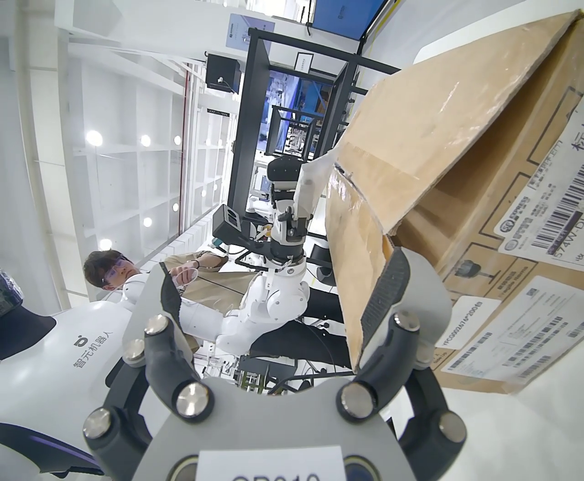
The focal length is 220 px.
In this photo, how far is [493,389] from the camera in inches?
7.16

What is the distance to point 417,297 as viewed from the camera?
7.4 cm

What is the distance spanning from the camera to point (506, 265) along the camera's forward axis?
0.118 m

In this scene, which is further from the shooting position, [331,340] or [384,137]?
[331,340]

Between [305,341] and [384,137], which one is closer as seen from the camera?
[384,137]

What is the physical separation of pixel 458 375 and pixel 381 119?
24.8cm

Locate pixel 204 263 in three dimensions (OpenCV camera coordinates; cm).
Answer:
(-40.2, 10.3, 111.4)

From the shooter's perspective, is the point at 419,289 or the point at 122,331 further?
the point at 122,331

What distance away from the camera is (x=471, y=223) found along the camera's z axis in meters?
0.109

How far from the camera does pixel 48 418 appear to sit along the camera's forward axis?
0.926 ft

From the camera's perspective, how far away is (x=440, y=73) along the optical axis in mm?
146

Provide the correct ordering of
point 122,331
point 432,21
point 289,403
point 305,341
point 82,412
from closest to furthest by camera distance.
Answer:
point 289,403 < point 82,412 < point 122,331 < point 305,341 < point 432,21

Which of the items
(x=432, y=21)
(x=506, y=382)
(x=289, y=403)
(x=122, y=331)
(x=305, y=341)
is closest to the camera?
(x=289, y=403)

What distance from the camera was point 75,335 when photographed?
1.215 ft

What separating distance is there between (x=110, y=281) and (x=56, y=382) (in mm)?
814

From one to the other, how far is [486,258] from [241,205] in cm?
102.8

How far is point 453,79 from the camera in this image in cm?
12.8

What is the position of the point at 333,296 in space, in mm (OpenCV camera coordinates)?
(234, 254, 1050)

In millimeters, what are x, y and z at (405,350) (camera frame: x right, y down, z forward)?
(37, 32, 66)

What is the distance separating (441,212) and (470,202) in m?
0.019

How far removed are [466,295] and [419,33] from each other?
2709 mm

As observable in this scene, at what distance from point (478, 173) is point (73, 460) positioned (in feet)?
1.899

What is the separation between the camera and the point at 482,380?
0.175m
